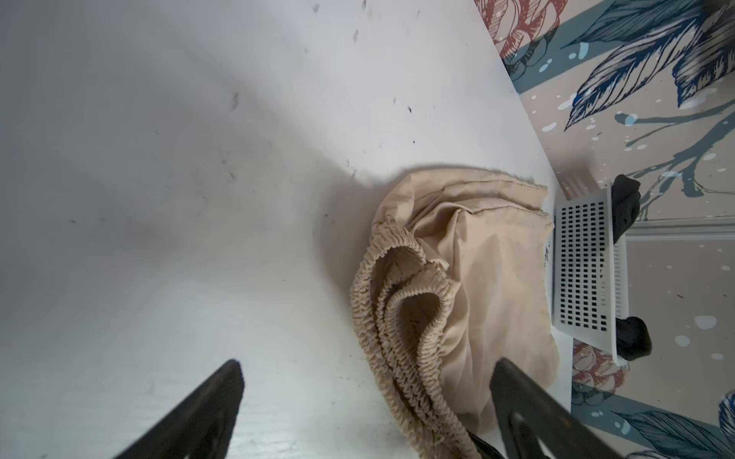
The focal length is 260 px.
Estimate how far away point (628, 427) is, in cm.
61.3
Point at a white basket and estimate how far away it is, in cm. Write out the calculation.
Position in the image: (590, 265)
Edges: (589, 344), (593, 194)
Apparent size = √((593 - 589)² + (344 - 194)²) = 150 px
Physical size ≈ 29.3 cm
Distance = focal length × physical size / apparent size = 260 × 29.3 / 150 = 50.8 cm
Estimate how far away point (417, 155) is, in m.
0.282
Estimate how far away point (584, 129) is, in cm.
55.3
